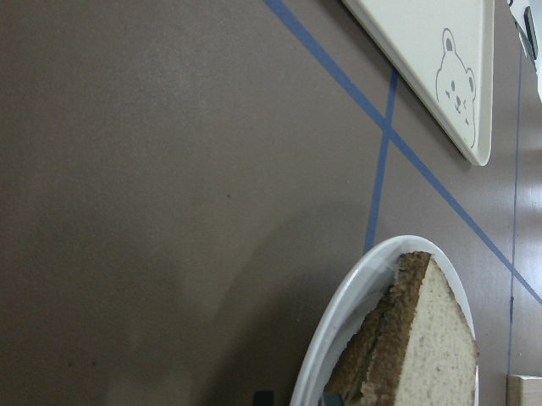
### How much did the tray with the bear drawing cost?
The photo can't show what the tray cost.

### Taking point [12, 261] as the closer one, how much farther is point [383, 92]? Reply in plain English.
Around 0.164 metres deeper.

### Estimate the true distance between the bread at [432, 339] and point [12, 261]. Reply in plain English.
The distance is about 0.184 metres.

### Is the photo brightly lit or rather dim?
Rather dim.

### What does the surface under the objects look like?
It is a plain, flat, brownish-grey surface marked with thin blue lines.

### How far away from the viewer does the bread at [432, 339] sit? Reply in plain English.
0.197 metres or so.

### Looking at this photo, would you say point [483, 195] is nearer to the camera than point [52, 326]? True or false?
False.

